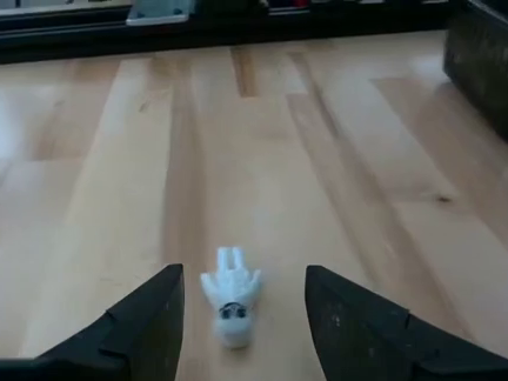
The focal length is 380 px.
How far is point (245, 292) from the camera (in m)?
0.123
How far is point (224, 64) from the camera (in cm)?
28.5
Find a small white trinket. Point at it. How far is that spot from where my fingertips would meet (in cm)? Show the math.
Where the fingertips would meet: pixel (246, 281), depth ≈ 11.0 cm
Small white trinket: pixel (232, 299), depth ≈ 12.0 cm
Ahead = object depth − fingertip depth = 12.0 − 11.0 = 1.0 cm
Right of the fingertips ≈ -0.4 cm
Down from the fingertips ≈ 0.7 cm
Total distance = √(ahead² + right² + down²) = √(1.0² + (-0.4)² + 0.7²) = 1.3 cm
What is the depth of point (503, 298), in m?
0.126
